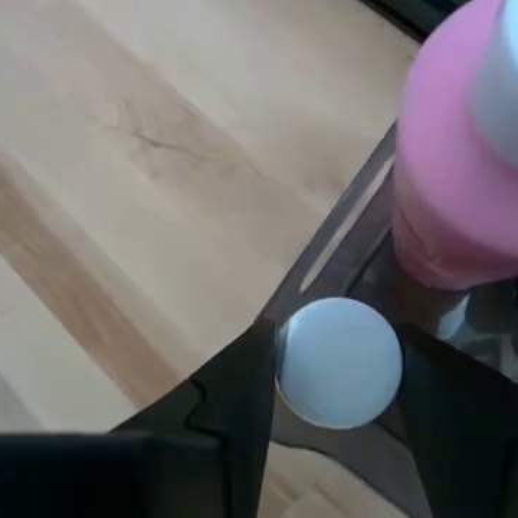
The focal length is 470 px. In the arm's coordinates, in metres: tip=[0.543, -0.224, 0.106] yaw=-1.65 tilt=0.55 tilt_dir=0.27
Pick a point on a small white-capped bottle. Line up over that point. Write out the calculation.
Small white-capped bottle: at (337, 361)
Going straight down, the gripper lands at: (339, 340)
Error right in the picture: about 0.000 m
Error up in the picture: about -0.004 m
Picture right, in the arm's axes = (cos(yaw), sin(yaw)) = (cos(-1.65), sin(-1.65)) = (-0.079, -0.997)
Picture up, in the arm's axes = (-sin(yaw), cos(yaw)) = (0.997, -0.079)
Move = error right * picture right + error up * picture up = 0.000 * (-0.079, -0.997) + (-0.004) * (0.997, -0.079) = (-0.004, 0.000) m
New position = tip + move = (0.543, -0.224) + (-0.004, 0.000) = (0.539, -0.224) m
Distance to move = sqrt((-0.004)^2 + 0.000^2) = 0.004 m
Lined up to begin with (within 0.02 m)? 0.004 < 0.02, so yes
